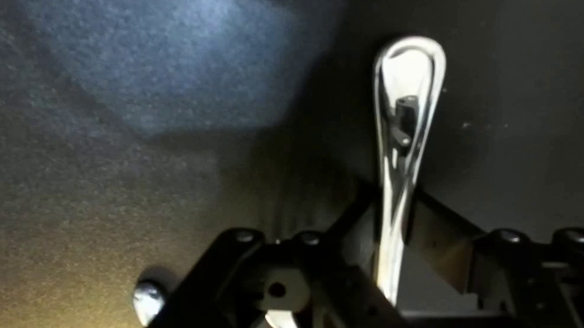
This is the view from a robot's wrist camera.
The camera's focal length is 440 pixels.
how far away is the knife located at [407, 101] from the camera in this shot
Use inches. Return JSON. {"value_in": 5.6}
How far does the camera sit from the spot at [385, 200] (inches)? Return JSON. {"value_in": 6.1}
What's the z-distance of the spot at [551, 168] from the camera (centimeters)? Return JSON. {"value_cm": 16.2}
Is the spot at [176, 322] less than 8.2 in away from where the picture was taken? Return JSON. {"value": true}
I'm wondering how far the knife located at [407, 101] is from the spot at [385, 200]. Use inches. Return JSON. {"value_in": 1.4}
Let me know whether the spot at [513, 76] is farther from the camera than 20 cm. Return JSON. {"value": false}
